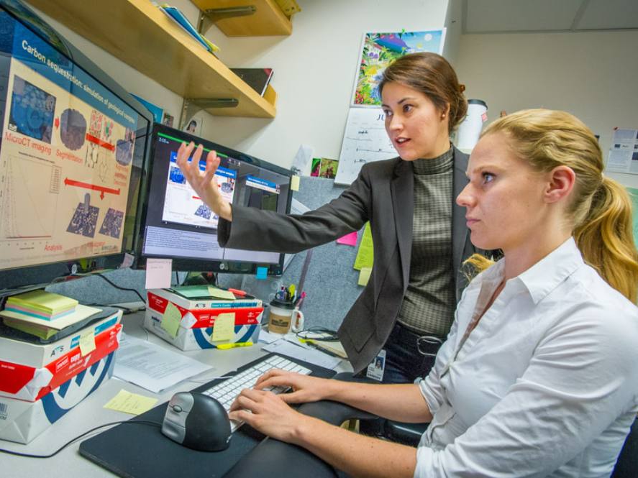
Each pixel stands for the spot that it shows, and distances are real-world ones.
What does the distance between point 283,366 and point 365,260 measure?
59 cm

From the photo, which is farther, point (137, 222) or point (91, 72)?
point (137, 222)

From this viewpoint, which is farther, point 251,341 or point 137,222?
point 251,341

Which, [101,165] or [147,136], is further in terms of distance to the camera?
[147,136]

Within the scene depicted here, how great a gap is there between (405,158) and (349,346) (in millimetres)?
527

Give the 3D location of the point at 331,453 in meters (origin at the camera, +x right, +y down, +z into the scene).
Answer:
(0.02, 0.29, 0.50)

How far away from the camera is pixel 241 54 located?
65.8 inches

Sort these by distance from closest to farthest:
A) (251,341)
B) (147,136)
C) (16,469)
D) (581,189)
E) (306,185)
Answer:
(16,469) < (581,189) < (147,136) < (251,341) < (306,185)

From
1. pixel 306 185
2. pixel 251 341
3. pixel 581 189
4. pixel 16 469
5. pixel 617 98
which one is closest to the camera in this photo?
pixel 16 469

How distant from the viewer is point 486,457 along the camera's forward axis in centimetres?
46

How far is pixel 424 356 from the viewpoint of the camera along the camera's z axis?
99cm

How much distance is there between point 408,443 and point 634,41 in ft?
7.59

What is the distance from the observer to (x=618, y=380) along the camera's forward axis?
0.43 m

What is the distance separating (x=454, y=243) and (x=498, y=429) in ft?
1.87

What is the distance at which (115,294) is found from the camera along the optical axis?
111 centimetres

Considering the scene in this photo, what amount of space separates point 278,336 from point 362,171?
56 centimetres

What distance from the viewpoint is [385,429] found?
738 millimetres

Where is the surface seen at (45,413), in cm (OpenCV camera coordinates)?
(-36, 23, 49)

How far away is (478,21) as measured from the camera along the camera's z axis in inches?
79.3

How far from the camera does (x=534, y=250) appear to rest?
0.61m

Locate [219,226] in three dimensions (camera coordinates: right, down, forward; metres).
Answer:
(-0.22, -0.03, 0.81)

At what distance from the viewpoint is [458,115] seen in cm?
107

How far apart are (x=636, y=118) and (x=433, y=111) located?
1.54 metres
